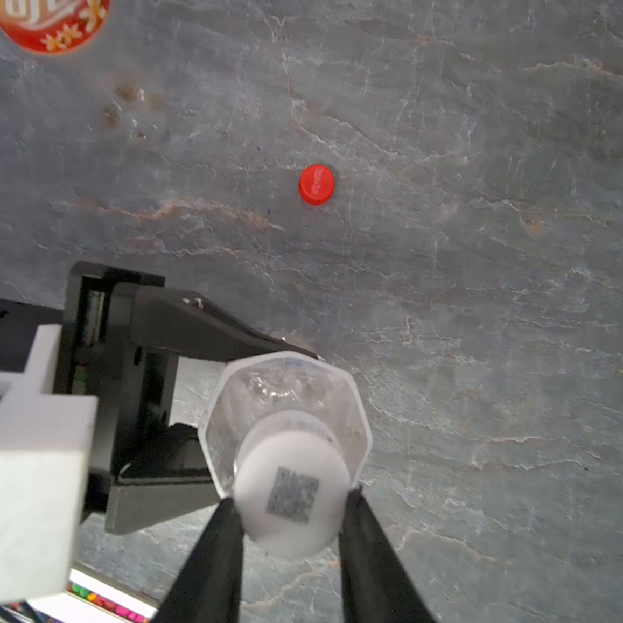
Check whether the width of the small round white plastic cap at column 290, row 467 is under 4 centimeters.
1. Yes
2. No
1
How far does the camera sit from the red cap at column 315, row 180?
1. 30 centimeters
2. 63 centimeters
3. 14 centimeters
1
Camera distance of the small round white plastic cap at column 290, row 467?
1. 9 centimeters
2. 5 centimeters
1
